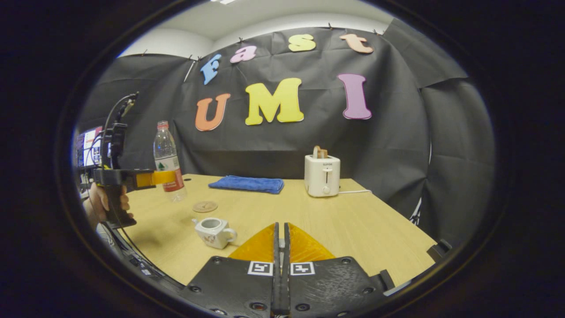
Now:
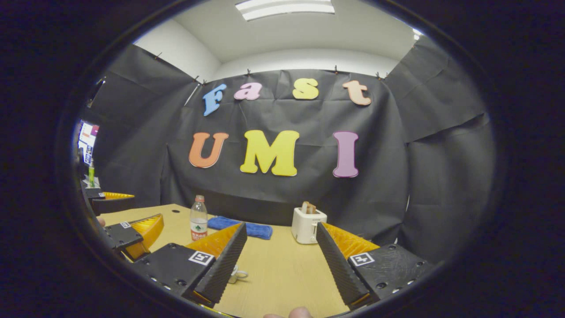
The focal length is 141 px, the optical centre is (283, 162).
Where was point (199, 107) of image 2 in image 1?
[198, 79]
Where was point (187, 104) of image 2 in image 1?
[186, 80]
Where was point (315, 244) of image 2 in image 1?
[330, 197]
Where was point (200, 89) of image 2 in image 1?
[196, 64]
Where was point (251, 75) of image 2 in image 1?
[244, 41]
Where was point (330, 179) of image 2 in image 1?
[341, 122]
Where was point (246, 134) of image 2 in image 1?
[247, 89]
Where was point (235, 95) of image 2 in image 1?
[232, 60]
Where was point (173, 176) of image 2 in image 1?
[183, 147]
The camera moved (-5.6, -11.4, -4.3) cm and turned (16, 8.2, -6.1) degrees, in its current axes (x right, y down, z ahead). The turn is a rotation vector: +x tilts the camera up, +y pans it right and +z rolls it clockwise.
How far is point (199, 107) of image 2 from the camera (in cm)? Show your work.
Same point in image 1: (198, 79)
Lens distortion: too large to triangulate
Depth by eye ~ 105.3 cm
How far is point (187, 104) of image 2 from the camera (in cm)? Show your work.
Same point in image 1: (186, 80)
Lens distortion: too large to triangulate
Depth by eye ~ 104.2 cm
